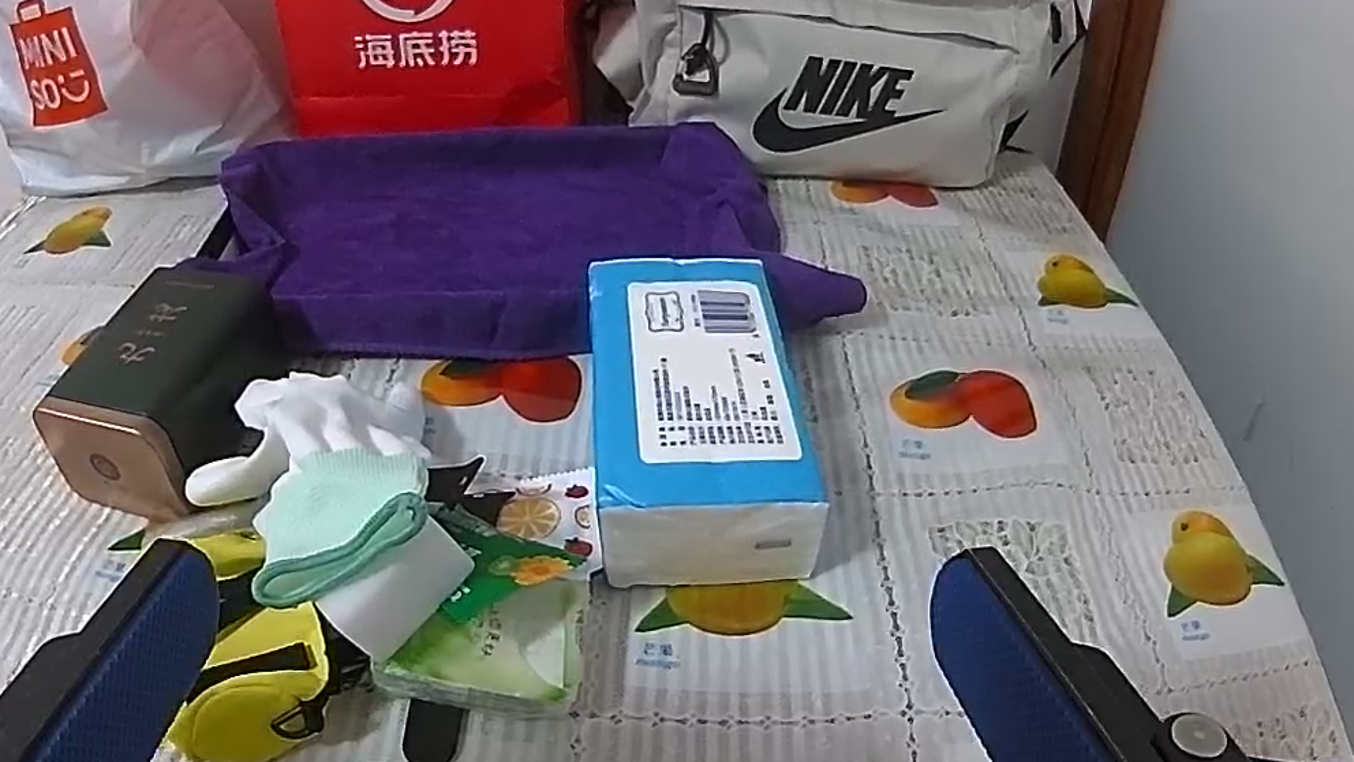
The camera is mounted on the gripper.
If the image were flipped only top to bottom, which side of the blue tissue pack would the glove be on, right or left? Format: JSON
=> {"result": "left"}
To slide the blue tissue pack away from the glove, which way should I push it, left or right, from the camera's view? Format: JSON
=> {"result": "right"}
